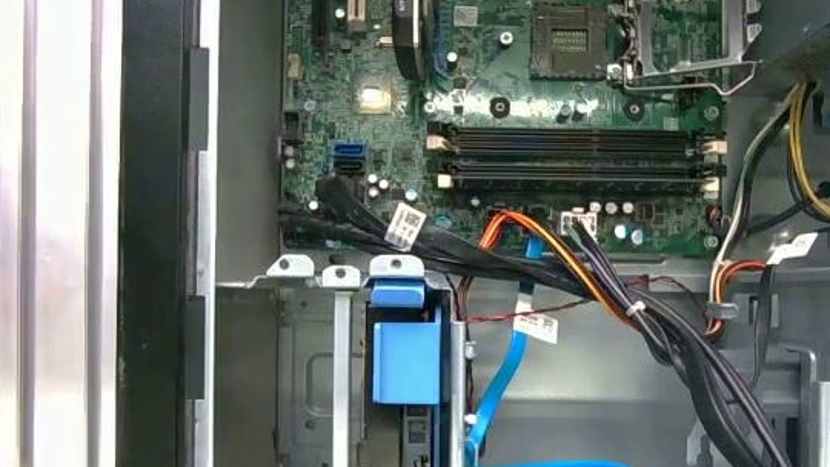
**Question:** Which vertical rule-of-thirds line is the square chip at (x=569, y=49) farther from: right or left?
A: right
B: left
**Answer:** B: left

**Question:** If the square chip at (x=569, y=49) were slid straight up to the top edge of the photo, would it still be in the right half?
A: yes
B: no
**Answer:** A: yes

